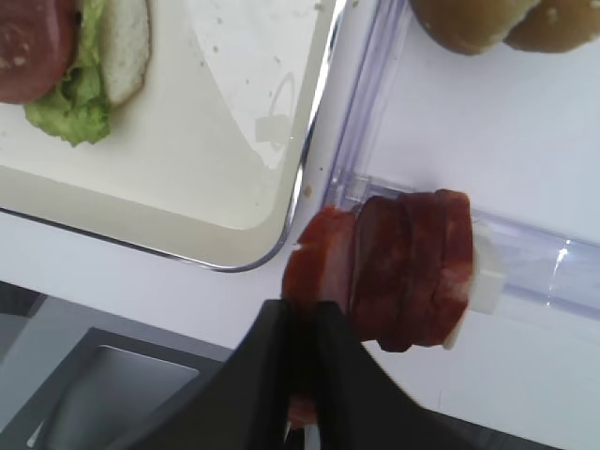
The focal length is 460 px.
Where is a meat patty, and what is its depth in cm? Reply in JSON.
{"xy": [382, 262], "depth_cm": 16.1}
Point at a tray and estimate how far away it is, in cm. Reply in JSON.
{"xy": [194, 175], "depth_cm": 21.5}
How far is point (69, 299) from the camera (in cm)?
25.3
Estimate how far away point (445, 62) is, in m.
0.184
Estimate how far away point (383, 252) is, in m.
0.161
